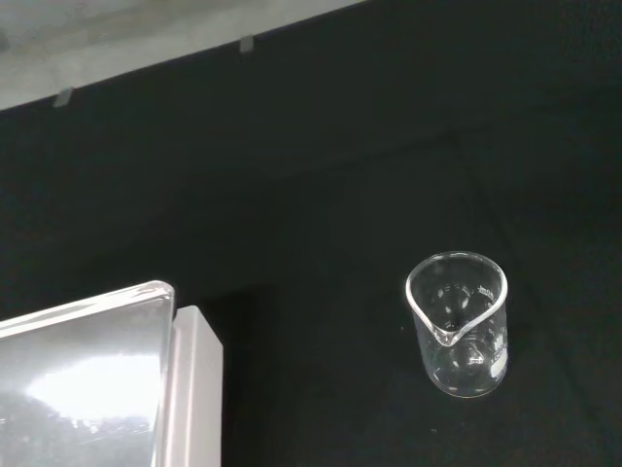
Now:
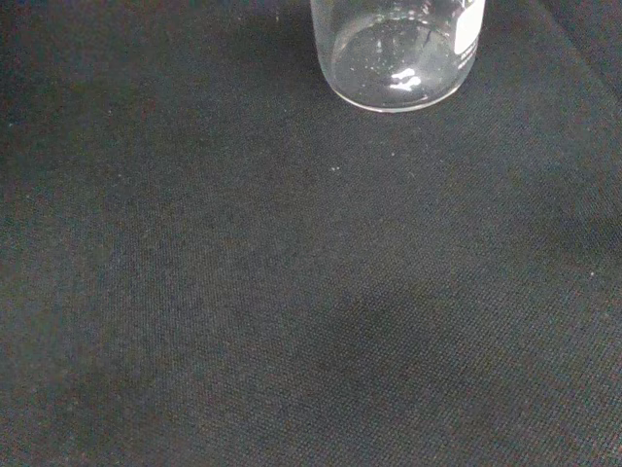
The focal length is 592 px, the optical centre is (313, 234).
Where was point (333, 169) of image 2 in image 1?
[432, 430]
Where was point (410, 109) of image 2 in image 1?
[472, 397]
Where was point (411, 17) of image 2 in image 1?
[467, 363]
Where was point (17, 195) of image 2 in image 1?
[280, 433]
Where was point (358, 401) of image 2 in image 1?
out of view
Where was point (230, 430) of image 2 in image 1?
out of view
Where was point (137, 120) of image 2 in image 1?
[333, 392]
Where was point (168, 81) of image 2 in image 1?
[347, 367]
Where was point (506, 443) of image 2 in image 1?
out of view
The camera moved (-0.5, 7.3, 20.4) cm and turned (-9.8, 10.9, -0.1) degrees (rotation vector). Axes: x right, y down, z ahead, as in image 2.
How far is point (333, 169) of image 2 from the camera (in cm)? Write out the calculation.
In image 1: (432, 430)
Lens distortion: small
Without the rotation = (432, 430) rotated by (9.8, -10.9, 0.1) degrees = (315, 320)
Disparity in y = 320 - 169 = 151 px
Pixels from centre = 320 - 234 = 86 px
Depth = (focal length * move down - pixels from centre * move ahead) / disparity = (592 * 7.3 - 86 * 20.4) / 151 = (4321.6 - 1754.4) / 151 = 2567.2 / 151 = 17.0 cm
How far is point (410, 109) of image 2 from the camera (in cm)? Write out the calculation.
In image 1: (472, 397)
Lens distortion: small
Without the rotation = (472, 397) rotated by (9.8, -10.9, 0.1) degrees = (352, 289)
Disparity in y = 289 - 109 = 180 px
Pixels from centre = 289 - 234 = 55 px
Depth = (focal length * move down - pixels from centre * move ahead) / disparity = (592 * 7.3 - 55 * 20.4) / 180 = (4321.6 - 1122) / 180 = 3199.6 / 180 = 17.8 cm
